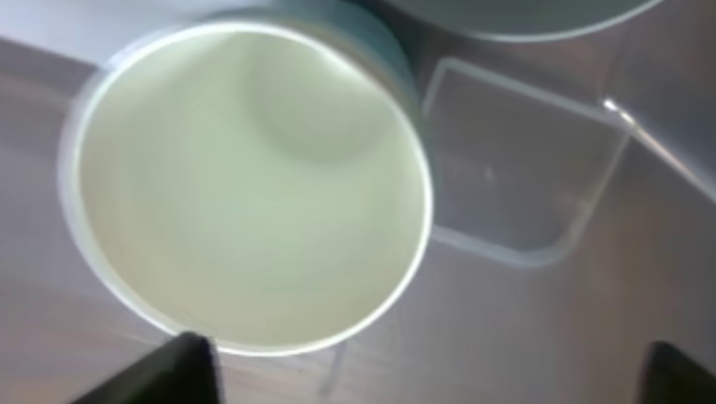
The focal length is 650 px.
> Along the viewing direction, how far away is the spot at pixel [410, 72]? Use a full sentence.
As far as I can tell, the spot at pixel [410, 72] is 231 mm from the camera.
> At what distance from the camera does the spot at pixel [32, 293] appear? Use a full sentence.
The distance from the camera to the spot at pixel [32, 293] is 296 mm.
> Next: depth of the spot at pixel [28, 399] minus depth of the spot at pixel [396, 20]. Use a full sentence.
In this image, the spot at pixel [28, 399] is behind the spot at pixel [396, 20] by roughly 103 mm.
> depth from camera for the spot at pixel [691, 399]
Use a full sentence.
The spot at pixel [691, 399] lies at roughly 82 mm from the camera.
